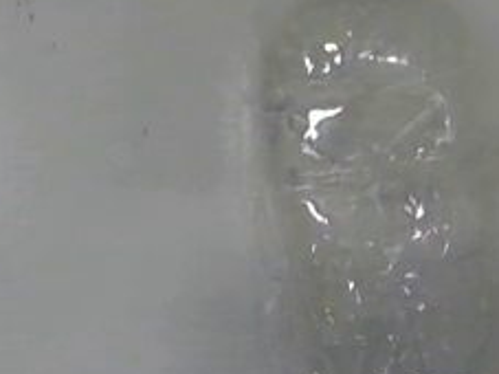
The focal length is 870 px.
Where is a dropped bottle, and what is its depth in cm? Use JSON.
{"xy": [366, 174], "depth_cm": 26.6}
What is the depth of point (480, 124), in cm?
27.1
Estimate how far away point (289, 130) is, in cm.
26.5
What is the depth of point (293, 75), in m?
0.260
